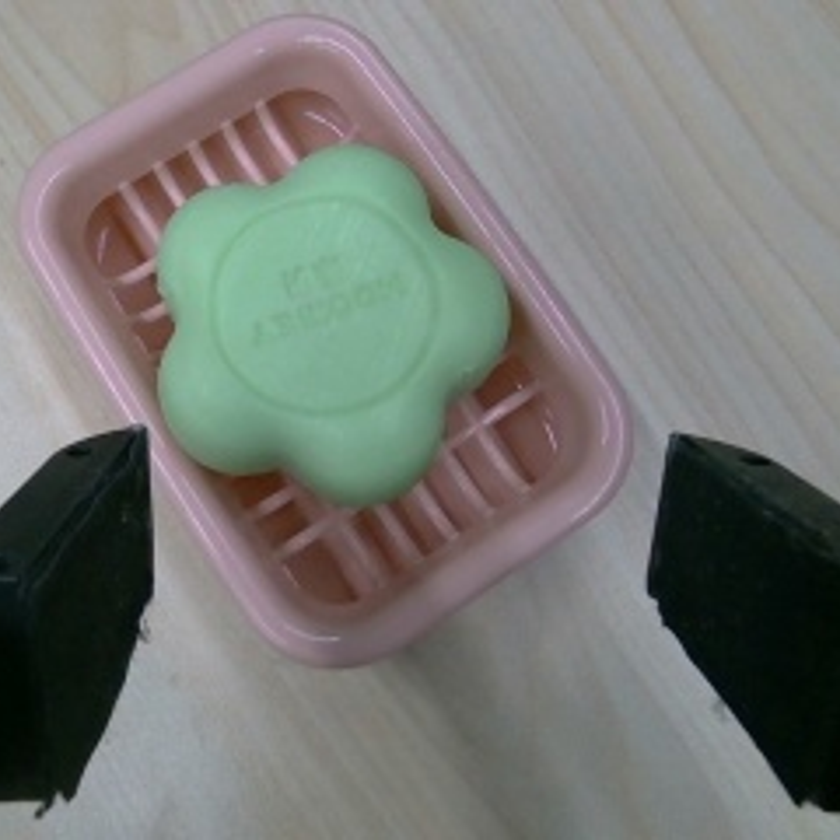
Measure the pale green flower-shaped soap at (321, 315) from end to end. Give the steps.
Physical size ≈ 6.2 cm
Edges: (157, 272), (495, 362)
Apparent size = √((495 − 157)² + (362 − 272)²) = 350 px
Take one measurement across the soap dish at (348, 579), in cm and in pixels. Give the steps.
Physical size ≈ 12.0 cm
Edges: (159, 89), (489, 584)
Apparent size = √((489 − 159)² + (584 − 89)²) = 595 px
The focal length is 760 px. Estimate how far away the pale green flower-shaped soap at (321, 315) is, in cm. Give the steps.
Depth = focal length × physical size ÷ apparent size = 760 × 6.2 ÷ 350 = 13.5 cm
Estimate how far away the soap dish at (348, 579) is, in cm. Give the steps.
Depth = focal length × physical size ÷ apparent size = 760 × 12.0 ÷ 595 = 15.3 cm
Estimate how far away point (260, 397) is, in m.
0.128
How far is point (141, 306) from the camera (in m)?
0.157
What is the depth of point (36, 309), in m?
0.185
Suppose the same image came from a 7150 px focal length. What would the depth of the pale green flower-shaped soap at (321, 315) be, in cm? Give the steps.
Depth = focal length × physical size ÷ apparent size = 7150 × 6.2 ÷ 350 = 126.7 cm
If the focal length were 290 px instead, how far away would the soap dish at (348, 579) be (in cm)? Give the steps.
Depth = focal length × physical size ÷ apparent size = 290 × 12.0 ÷ 595 = 5.8 cm
